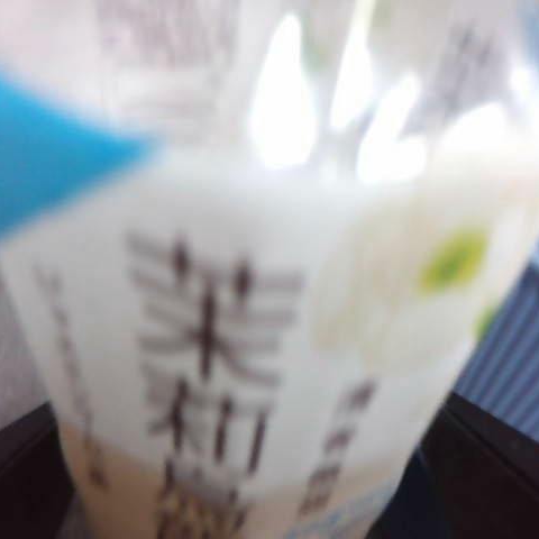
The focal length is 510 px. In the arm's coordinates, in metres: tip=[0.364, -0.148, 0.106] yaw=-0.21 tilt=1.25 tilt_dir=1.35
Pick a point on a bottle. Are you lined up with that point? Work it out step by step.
Bottle: pixel (258, 282)
Spot straight below the gripper: (259, 392)
Error right in the image ~ -0.001 m
Error up in the image ~ 0.001 m
Image right, in the arm's axes = (cos(yaw), sin(yaw)) = (cos(-0.21), sin(-0.21)) = (0.978, -0.208)
Image up, in the arm's axes = (-sin(yaw), cos(yaw)) = (0.208, 0.978)
Move = error right * image right + error up * image up = -0.001 * (0.978, -0.208) + 0.001 * (0.208, 0.978) = (-0.001, 0.001) m
Target = tip + move = (0.364, -0.148) + (-0.001, 0.001) = (0.363, -0.147) m
Distance to move = sqrt((-0.001)**2 + 0.001**2) = 0.001 m
Lined up (within 0.02 m)? 0.001 < 0.02, so yes
